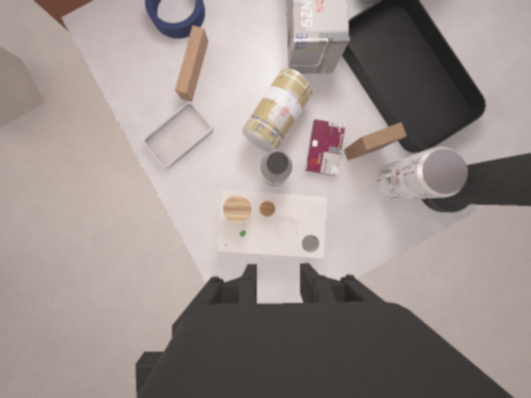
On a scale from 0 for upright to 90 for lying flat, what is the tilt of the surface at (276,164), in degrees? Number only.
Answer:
90
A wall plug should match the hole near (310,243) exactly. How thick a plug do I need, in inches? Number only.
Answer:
1.1
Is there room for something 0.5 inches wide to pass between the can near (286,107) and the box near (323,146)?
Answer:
Yes.
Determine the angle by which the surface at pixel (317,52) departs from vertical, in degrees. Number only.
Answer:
0
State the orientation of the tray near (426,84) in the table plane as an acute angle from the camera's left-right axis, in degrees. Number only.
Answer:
58
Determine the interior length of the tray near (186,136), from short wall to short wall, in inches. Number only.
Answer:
4.1
